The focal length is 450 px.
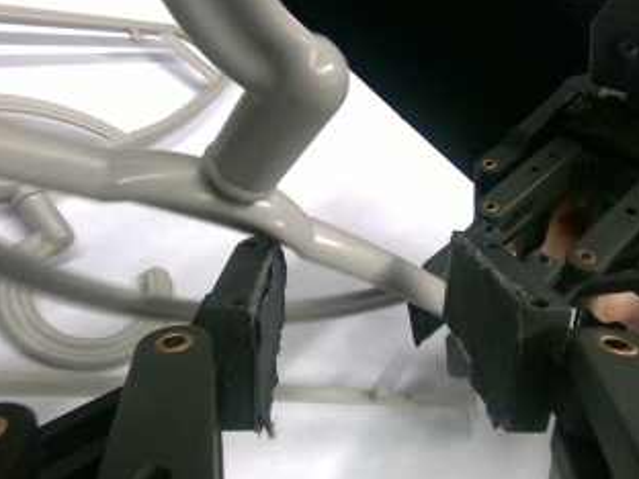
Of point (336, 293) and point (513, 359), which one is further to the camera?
point (336, 293)

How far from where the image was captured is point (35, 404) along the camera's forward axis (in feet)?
0.51

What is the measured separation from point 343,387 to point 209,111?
0.663ft

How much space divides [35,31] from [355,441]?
0.963 ft

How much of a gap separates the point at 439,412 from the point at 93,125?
239 millimetres

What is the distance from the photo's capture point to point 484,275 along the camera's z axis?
83 mm

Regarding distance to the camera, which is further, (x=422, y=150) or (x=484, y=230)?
(x=422, y=150)

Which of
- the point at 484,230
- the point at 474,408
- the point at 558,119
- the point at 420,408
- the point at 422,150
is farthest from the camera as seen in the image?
the point at 422,150

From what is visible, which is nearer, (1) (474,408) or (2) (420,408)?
(2) (420,408)

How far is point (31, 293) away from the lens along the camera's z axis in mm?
173

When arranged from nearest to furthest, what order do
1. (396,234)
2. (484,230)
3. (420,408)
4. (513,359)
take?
1. (513,359)
2. (484,230)
3. (420,408)
4. (396,234)

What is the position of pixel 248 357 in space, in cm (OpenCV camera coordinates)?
(-1.1, 1.9, 7.1)

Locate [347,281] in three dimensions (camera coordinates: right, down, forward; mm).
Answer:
(17, 26, 271)

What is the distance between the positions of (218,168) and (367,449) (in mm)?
174

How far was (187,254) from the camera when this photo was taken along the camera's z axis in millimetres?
224

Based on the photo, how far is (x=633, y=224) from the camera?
125 mm

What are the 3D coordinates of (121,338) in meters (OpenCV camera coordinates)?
(-0.079, 0.040, 0.179)

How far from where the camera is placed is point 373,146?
39.4 cm

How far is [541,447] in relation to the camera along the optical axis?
269 millimetres

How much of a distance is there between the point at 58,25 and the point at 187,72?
0.08 m

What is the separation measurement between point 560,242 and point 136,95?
0.25 metres

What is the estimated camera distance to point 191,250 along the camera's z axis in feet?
0.74

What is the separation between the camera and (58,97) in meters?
0.24
